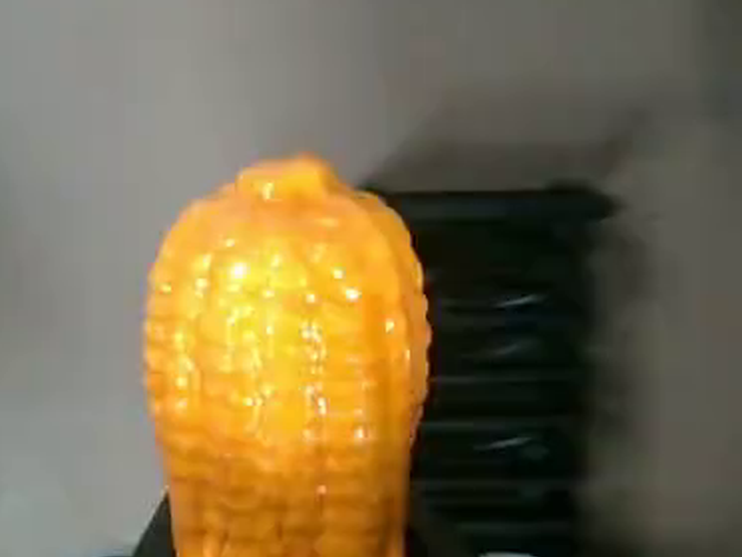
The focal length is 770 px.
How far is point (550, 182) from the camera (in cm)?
42.1
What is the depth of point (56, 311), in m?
0.436
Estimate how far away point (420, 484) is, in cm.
40.9
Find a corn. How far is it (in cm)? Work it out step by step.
Location: (287, 345)
Edges: (158, 432), (412, 432)
Size in pixels = 412 - 158 = 254 px
Real size ≈ 3.9 cm
Depth = focal length · real size / size in pixels = 770 · 3.9 / 254 = 11.8 cm
